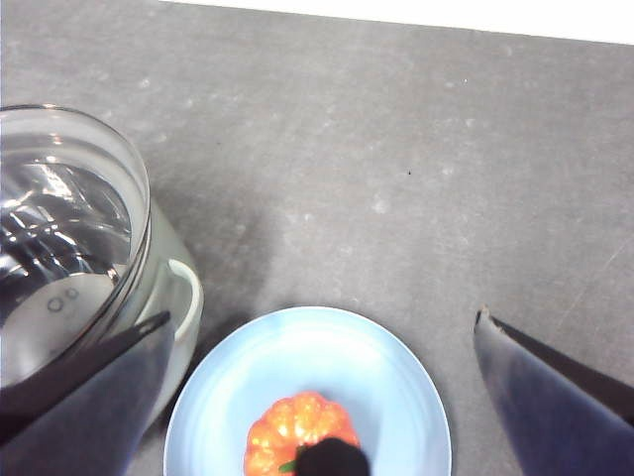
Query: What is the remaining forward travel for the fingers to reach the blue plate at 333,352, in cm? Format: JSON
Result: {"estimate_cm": 18.7}
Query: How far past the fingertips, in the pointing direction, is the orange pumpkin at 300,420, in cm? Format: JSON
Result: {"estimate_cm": 10.8}
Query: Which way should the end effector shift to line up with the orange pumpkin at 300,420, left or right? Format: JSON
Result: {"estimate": "left"}
